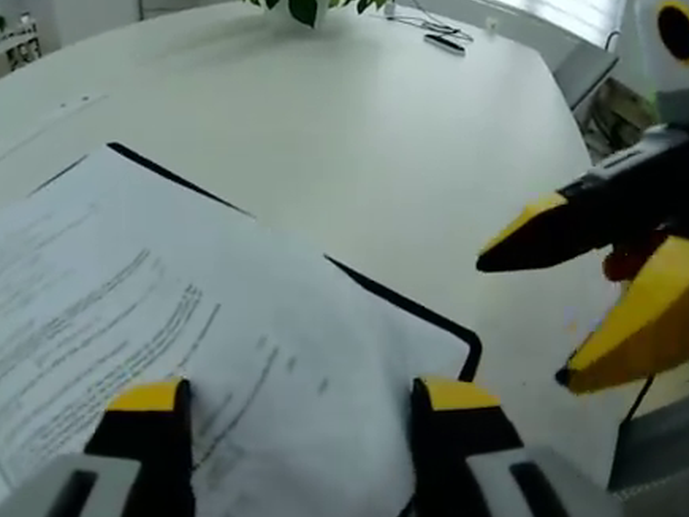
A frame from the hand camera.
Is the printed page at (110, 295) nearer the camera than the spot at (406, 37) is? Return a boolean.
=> true
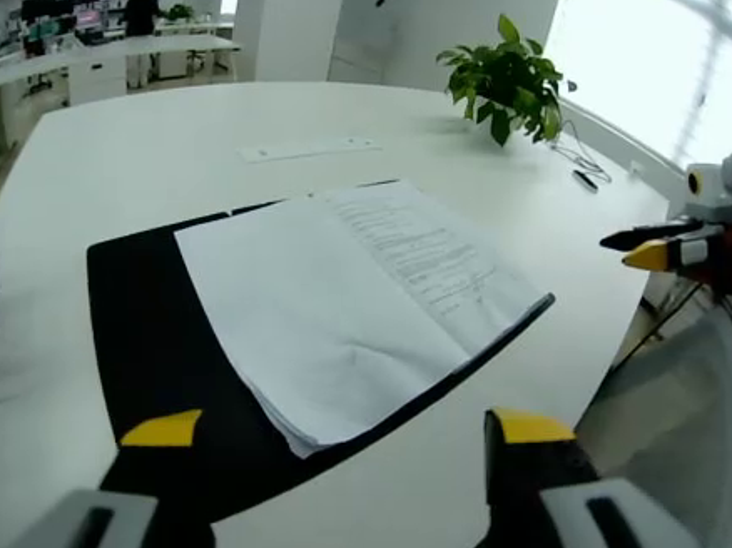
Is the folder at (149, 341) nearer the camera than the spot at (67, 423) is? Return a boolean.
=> false
